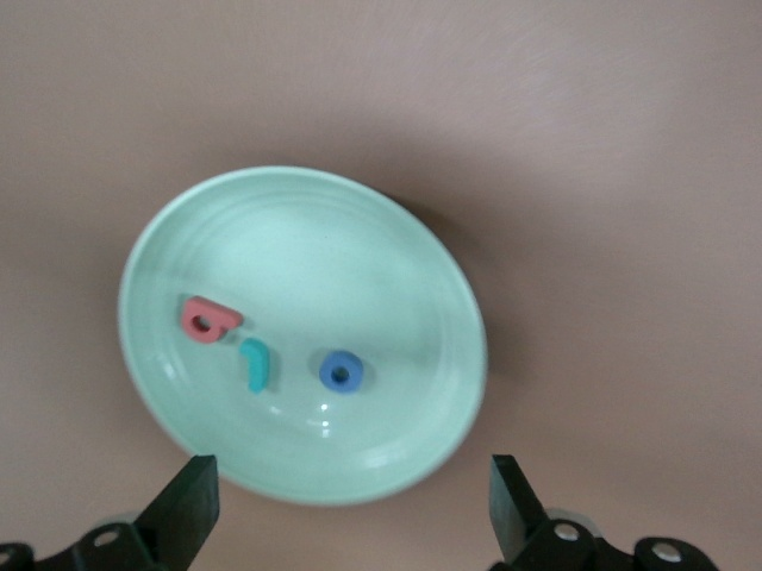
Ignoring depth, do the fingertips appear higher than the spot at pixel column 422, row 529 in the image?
yes
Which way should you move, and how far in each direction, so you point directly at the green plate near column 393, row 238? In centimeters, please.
1 cm to the right, then 8 cm up
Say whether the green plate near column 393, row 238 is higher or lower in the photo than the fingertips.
higher
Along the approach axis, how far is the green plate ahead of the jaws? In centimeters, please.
roughly 8 cm
